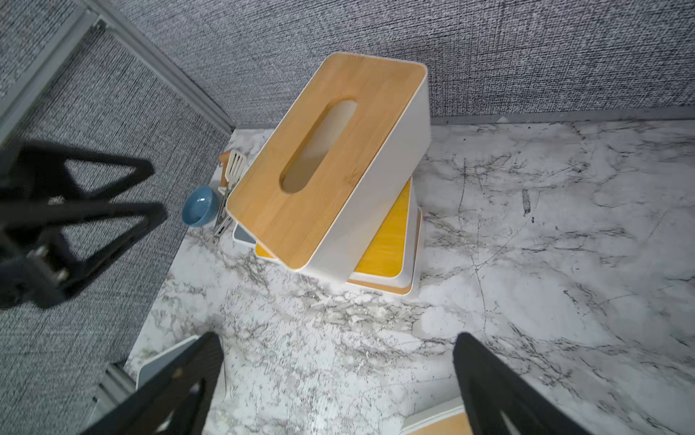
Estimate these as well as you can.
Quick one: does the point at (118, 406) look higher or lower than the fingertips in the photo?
lower
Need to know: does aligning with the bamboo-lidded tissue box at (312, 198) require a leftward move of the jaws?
yep
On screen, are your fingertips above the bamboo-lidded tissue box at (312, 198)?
nope
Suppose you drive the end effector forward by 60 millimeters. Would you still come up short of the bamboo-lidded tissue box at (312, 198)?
yep
